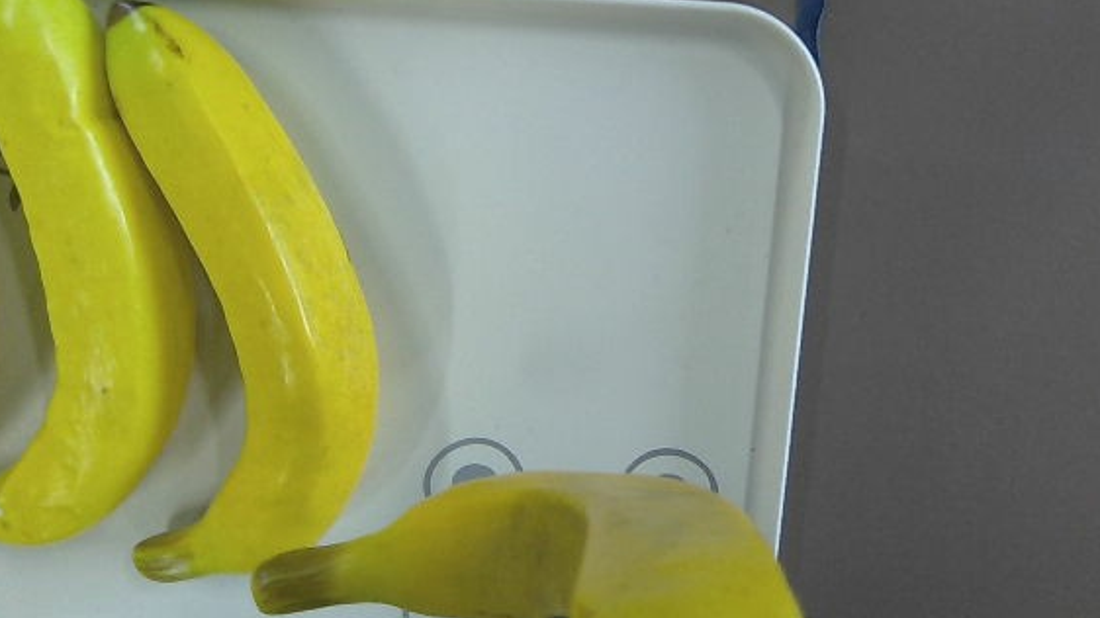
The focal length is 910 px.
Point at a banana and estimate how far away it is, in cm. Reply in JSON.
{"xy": [110, 247], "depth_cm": 26.4}
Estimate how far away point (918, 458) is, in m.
0.326
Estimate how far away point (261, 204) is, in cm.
26.5
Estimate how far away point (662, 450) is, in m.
0.319
